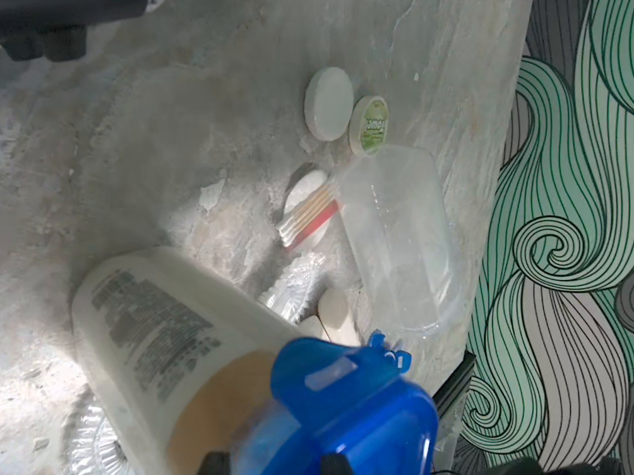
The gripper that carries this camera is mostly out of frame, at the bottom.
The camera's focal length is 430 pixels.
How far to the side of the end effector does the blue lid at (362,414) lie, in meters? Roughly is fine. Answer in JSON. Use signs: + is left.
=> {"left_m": -0.02}
